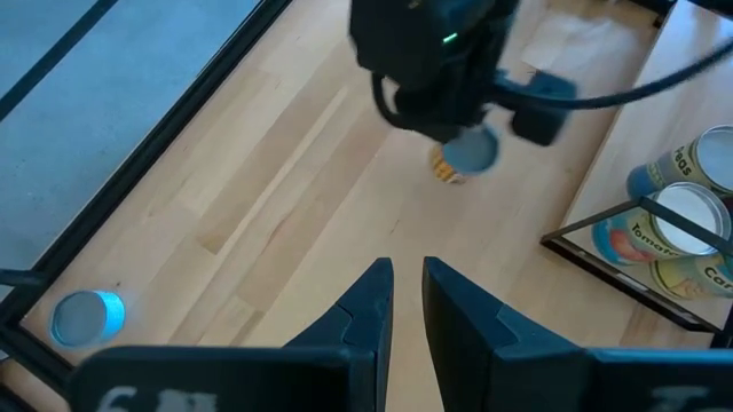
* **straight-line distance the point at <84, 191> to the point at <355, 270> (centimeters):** 139
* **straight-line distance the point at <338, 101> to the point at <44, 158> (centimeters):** 149
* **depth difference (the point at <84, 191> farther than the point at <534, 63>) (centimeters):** 82
